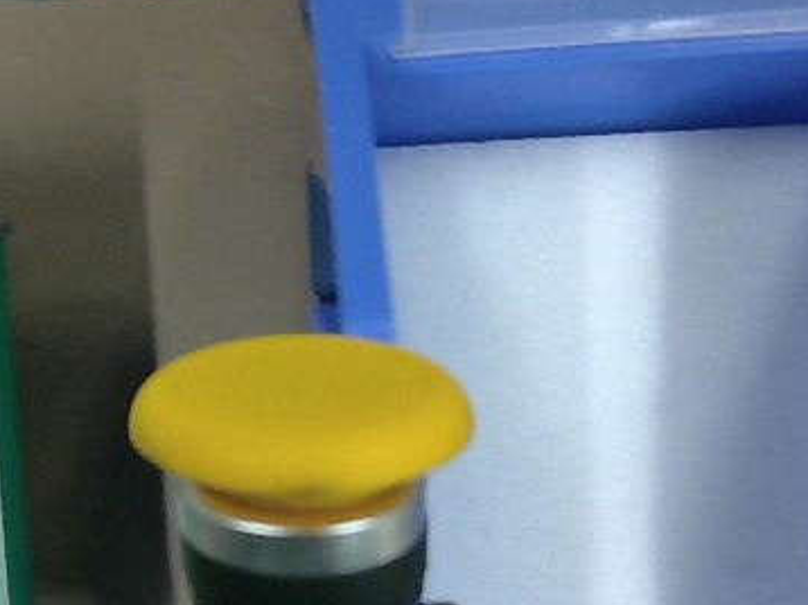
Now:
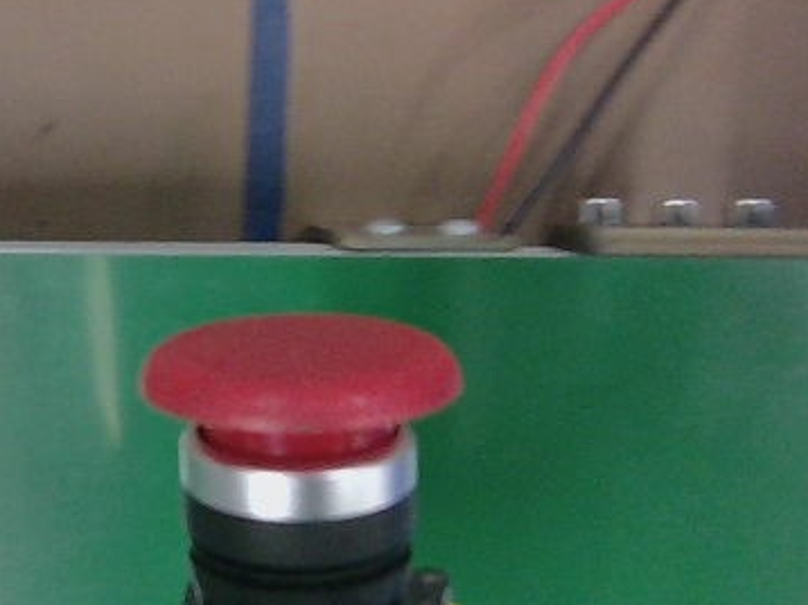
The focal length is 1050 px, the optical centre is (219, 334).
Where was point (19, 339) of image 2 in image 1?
out of view
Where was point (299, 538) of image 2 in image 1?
moved
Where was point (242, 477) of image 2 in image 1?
moved
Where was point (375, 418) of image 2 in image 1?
moved
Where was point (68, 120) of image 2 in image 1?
out of view
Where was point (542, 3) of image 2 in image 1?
out of view
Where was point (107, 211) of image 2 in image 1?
out of view
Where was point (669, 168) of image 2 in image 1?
out of view
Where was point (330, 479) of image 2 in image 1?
moved
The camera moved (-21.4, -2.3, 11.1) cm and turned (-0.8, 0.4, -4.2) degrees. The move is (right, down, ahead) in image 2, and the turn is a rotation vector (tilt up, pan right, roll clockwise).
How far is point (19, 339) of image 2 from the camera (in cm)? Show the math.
In image 1: out of view, so can't triangulate
Depth by eye ≈ 20.3 cm
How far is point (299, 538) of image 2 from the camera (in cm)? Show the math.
In image 1: it moved, so can't triangulate
Depth by eye ≈ 13.3 cm
